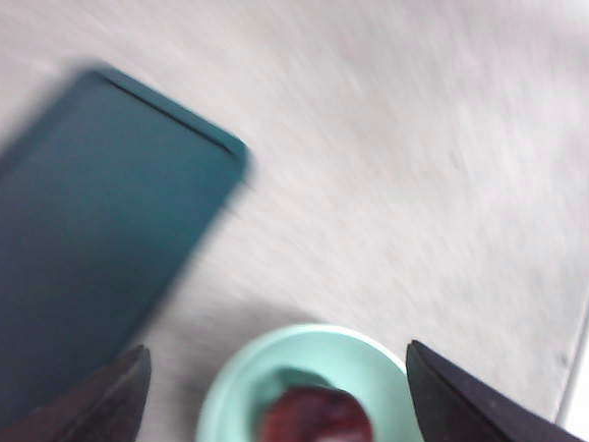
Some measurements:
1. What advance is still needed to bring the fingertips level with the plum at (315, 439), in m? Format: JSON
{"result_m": 0.078}
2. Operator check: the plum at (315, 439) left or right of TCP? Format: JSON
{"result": "right"}
